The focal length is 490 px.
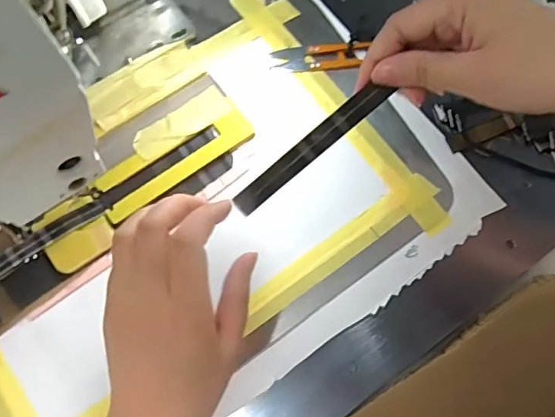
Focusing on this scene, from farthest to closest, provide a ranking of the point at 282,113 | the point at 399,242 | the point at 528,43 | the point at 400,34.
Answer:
the point at 282,113, the point at 399,242, the point at 400,34, the point at 528,43

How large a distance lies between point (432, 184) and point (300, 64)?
0.159 m

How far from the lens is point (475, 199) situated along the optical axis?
0.394 metres

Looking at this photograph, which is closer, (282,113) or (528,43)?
(528,43)

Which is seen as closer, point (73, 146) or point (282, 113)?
point (73, 146)

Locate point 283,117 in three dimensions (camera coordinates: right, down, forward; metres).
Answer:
(0.005, -0.078, 0.422)

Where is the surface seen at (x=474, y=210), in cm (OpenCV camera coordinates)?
(16.0, 0.2, 39.0)

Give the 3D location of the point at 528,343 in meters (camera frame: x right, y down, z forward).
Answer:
(0.181, 0.098, 0.341)

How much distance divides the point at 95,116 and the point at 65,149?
137mm

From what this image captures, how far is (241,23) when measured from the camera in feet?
1.495

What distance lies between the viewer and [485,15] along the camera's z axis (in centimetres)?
25.0

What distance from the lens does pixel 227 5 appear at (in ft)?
1.526

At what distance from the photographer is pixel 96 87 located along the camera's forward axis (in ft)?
1.358

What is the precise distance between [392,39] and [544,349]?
9.61 inches

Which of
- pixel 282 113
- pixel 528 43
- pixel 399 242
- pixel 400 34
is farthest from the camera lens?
pixel 282 113

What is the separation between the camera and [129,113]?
42.0 cm

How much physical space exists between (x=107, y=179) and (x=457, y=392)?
0.314 metres

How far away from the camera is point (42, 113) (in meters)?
0.243

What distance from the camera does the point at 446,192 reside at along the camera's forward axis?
395mm

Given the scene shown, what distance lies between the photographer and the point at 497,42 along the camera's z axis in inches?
9.93

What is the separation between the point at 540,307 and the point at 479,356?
6.0 cm

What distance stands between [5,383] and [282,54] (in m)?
0.345
